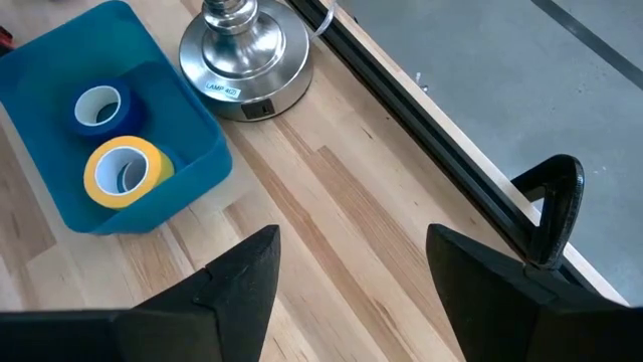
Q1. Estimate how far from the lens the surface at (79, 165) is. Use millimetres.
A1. 293 millimetres

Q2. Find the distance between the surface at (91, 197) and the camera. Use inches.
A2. 9.9 inches

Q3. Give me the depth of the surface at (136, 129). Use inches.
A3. 12.4 inches

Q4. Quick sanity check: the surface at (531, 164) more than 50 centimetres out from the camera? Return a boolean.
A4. True

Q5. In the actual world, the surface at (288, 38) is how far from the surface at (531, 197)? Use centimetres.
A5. 26.7 centimetres

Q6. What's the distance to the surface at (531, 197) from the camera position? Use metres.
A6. 0.293 metres

